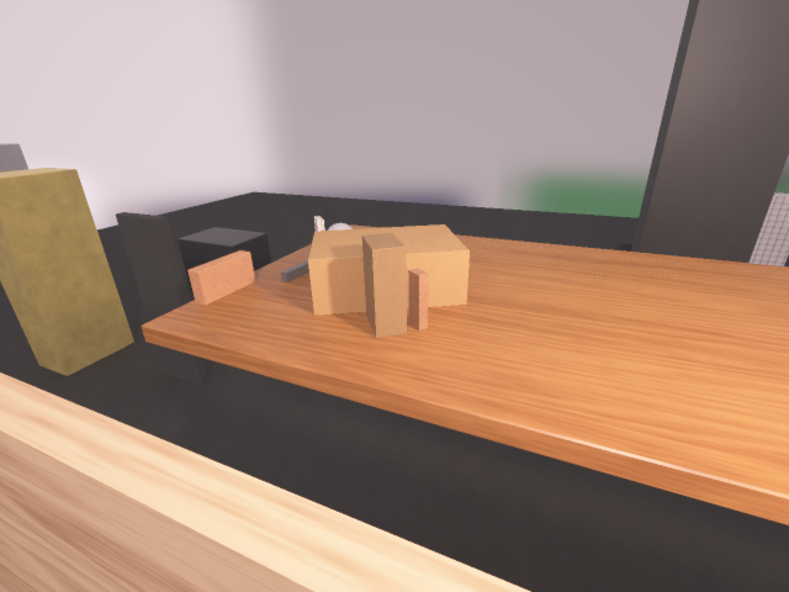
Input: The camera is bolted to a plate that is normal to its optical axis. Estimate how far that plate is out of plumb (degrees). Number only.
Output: 24
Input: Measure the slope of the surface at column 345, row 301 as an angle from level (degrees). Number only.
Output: 90
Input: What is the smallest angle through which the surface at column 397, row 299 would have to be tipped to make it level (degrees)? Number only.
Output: 90
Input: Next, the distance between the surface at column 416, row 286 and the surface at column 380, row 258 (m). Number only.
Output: 0.070
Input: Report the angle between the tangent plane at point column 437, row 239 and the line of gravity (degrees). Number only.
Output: 90
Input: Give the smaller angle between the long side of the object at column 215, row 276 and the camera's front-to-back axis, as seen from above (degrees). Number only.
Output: 28
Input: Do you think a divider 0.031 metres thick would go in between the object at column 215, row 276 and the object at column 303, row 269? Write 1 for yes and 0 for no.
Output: 1
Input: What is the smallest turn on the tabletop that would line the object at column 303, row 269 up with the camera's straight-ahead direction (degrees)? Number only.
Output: 32
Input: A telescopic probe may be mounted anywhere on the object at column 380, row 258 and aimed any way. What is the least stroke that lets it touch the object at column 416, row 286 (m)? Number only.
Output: 0.010
